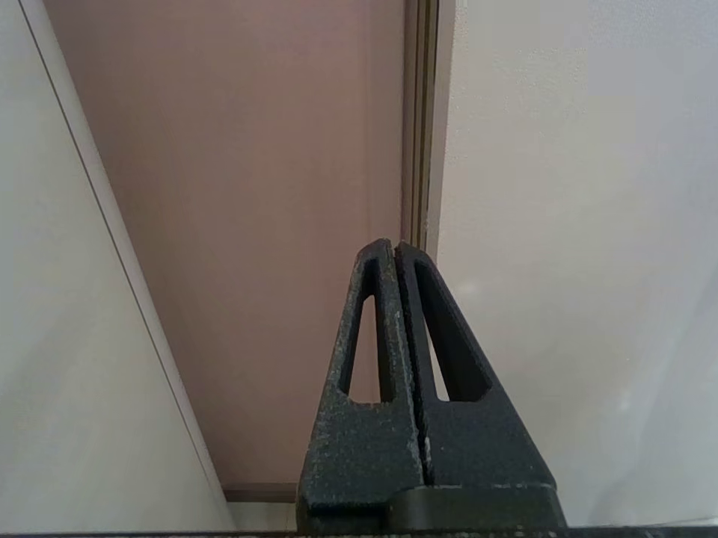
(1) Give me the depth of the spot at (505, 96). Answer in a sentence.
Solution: Its depth is about 376 millimetres.
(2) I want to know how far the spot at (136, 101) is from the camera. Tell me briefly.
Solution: Close to 492 millimetres.
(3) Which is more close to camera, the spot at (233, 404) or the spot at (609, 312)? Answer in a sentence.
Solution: The spot at (609, 312) is the nearer one.
